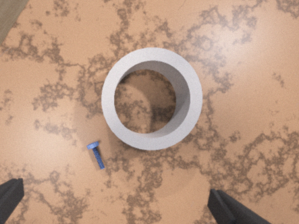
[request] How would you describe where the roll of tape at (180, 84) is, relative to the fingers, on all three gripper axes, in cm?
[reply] Right: 6.5 cm, up: 3.2 cm, forward: 16.1 cm
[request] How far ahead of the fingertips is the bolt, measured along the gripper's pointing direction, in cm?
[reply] Around 15.7 cm
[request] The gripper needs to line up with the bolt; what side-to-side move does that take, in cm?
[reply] Left: 2.7 cm
